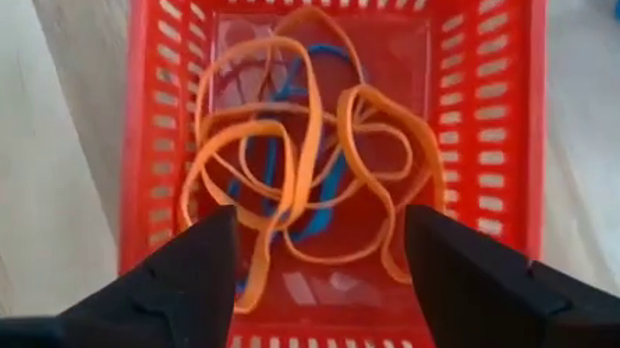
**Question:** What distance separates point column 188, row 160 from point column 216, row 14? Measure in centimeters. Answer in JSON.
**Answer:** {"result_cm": 5.8}

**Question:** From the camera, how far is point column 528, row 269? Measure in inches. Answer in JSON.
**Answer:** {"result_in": 2.9}

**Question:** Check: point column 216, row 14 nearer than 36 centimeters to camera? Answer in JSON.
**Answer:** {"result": true}

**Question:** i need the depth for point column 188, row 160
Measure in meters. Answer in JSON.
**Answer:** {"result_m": 0.151}

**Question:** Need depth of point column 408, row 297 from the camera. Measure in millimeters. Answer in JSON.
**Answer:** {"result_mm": 184}

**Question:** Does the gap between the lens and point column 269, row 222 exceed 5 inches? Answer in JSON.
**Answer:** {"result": true}

